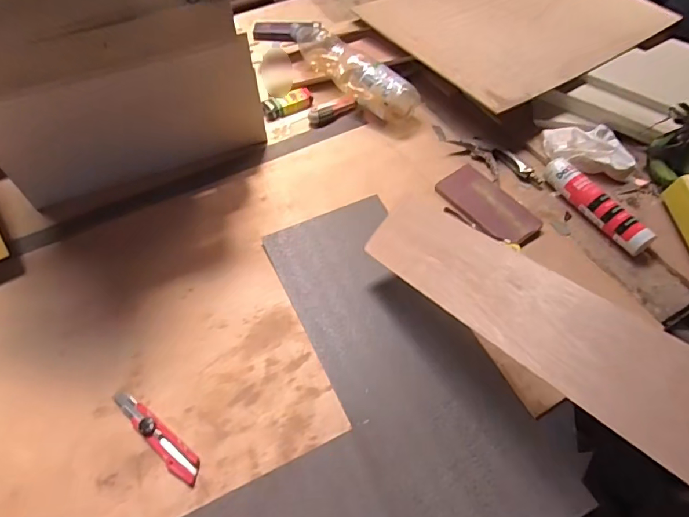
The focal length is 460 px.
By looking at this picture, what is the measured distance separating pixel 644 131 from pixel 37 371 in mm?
1135

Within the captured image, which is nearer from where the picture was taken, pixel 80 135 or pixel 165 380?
pixel 165 380

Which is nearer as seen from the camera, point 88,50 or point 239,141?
point 88,50

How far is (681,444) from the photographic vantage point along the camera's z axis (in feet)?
1.425

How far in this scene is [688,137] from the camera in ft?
2.776

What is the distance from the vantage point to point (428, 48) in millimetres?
1041

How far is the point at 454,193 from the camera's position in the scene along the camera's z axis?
871 millimetres

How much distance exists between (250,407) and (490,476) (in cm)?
33.8

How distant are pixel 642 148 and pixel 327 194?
0.617m

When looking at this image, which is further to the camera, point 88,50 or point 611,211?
point 611,211

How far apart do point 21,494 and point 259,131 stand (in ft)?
2.305

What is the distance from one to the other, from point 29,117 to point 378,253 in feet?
2.031

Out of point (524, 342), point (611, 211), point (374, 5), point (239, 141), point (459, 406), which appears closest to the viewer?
point (524, 342)

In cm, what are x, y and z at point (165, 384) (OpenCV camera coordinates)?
(-26.5, 18.7, 68.3)

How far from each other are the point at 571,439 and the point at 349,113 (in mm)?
1097

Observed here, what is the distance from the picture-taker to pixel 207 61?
78.0 cm

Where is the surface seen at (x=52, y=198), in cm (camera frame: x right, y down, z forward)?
(-54.9, -11.3, 86.7)

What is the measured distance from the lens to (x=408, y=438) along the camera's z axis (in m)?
0.635

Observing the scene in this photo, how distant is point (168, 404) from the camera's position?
0.662 metres

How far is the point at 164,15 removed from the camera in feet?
2.229

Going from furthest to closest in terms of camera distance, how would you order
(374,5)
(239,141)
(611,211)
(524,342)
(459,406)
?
(374,5) > (239,141) > (611,211) > (459,406) > (524,342)

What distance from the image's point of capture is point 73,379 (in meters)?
0.688

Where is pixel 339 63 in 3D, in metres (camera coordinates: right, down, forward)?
(-0.011, -0.431, 1.020)
